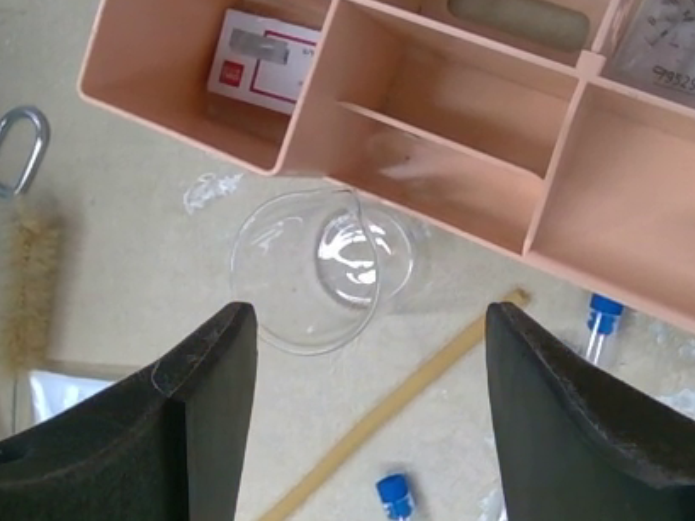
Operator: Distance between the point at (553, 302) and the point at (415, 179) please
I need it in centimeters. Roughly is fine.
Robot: ~8 centimeters.
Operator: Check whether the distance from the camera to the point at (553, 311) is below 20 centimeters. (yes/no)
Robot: No.
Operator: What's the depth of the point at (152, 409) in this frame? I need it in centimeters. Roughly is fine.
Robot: ~9 centimeters.
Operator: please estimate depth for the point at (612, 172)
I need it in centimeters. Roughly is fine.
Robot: ~26 centimeters.
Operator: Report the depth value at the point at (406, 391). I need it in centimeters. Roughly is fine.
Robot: ~32 centimeters.
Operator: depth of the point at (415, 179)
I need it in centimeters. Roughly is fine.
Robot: ~30 centimeters.
